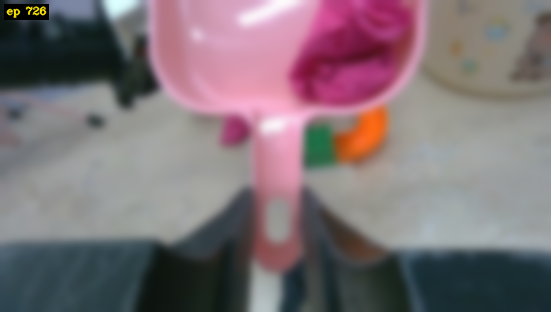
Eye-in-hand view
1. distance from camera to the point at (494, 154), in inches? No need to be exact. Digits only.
12
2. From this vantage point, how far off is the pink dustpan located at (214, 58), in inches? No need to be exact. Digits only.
7
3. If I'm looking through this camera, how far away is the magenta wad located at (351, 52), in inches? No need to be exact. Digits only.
5
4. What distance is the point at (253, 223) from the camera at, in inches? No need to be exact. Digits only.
5
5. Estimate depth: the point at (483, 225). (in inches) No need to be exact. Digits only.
11
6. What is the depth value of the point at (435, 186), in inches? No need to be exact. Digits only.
12
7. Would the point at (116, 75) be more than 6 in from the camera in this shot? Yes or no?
Yes
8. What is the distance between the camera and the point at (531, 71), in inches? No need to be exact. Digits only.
11
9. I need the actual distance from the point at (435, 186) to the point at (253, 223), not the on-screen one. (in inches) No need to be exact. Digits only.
10
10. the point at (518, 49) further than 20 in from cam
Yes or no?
No
